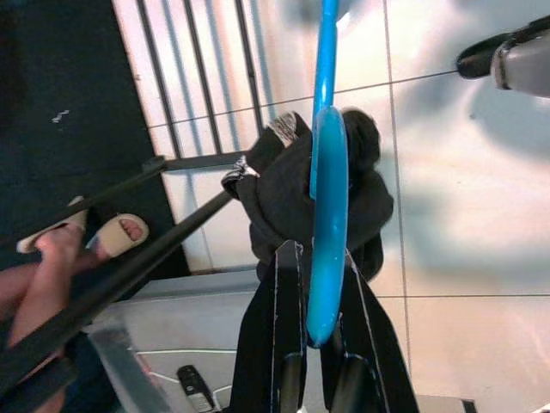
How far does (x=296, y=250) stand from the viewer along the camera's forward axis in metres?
0.090

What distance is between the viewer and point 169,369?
0.774m

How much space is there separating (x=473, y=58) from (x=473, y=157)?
0.677 feet

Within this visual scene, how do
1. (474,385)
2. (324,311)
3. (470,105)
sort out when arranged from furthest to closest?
(474,385), (470,105), (324,311)

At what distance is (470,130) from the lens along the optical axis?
2.406ft

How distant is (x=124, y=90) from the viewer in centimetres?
88.9

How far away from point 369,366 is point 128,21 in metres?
0.970

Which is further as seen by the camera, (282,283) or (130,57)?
(130,57)

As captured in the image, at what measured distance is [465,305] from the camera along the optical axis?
88.2 centimetres

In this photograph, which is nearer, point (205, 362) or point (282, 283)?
point (282, 283)

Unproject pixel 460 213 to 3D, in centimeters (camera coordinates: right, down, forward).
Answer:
(42.6, 1.1, 80.4)

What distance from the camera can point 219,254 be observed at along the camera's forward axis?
1.010 metres

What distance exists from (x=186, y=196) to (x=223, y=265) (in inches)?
8.99

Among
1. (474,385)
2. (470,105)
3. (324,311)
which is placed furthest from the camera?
(474,385)

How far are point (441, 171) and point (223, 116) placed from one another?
1.727 feet

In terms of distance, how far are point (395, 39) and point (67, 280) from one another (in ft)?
3.119

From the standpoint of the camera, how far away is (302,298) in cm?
7.9

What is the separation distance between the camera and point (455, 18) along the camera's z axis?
0.672 m

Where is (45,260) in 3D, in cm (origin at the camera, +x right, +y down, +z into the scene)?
(-58.6, 12.9, 87.8)

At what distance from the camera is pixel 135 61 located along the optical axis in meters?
0.859

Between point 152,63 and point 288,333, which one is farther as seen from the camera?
point 152,63

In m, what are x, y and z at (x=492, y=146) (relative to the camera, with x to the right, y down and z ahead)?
(0.460, -0.133, 0.734)

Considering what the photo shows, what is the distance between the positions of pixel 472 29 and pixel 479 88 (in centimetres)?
11.3
